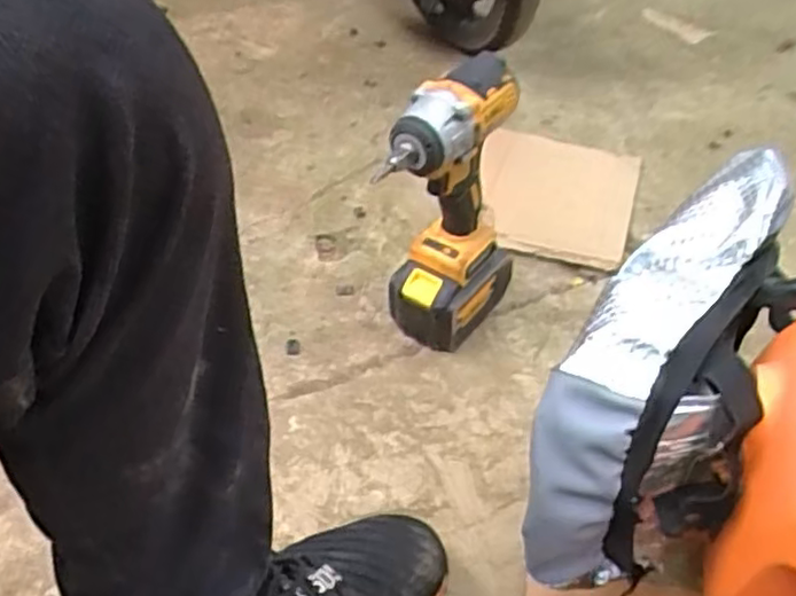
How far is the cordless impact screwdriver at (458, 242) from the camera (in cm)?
69.4
